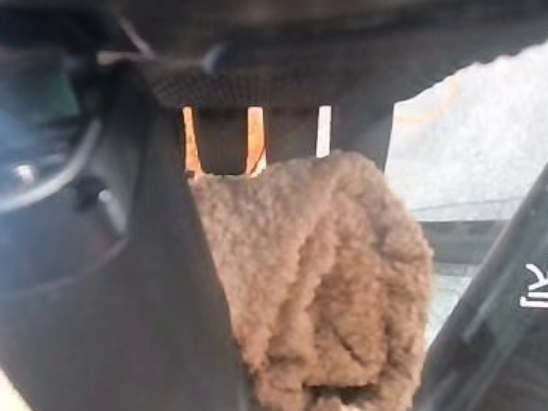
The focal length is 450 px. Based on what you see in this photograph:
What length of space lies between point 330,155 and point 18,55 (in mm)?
55

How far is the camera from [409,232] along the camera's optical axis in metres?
0.087

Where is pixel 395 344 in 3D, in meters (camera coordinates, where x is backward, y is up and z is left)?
(-0.087, -0.027, -0.024)

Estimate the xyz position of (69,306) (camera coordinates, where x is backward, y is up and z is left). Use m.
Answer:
(-0.059, -0.014, 0.028)

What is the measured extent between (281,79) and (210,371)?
5.1cm

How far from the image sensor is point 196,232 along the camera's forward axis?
0.074m

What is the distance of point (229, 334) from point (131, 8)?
0.056 metres

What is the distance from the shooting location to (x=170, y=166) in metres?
0.067

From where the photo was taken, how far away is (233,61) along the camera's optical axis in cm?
5.9

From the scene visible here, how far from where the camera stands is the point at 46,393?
0.068 metres

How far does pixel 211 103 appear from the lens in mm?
71

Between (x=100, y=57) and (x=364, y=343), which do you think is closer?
(x=100, y=57)

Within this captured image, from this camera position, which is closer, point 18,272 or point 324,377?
point 18,272

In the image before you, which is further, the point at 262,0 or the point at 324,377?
the point at 324,377

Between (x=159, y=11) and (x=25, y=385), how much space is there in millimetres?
58

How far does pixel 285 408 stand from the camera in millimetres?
86

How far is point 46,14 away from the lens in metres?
0.052

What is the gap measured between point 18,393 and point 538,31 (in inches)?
3.57

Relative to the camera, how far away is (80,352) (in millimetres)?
64

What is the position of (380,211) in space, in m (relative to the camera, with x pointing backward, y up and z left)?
(-0.088, -0.001, -0.021)
